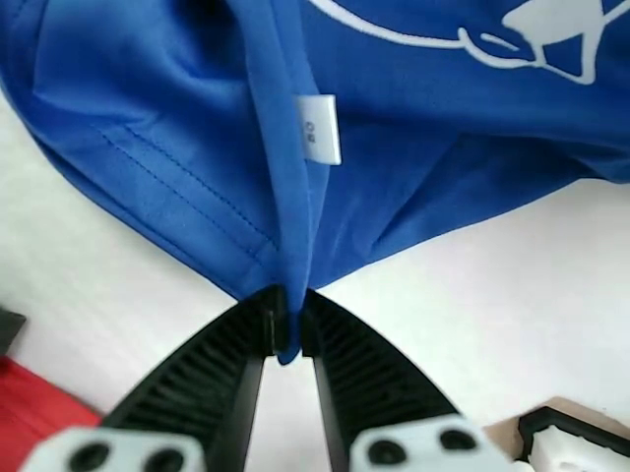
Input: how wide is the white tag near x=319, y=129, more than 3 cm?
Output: Nope
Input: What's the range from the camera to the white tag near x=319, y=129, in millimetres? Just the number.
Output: 140
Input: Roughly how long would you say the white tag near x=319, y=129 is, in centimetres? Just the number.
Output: 2.1
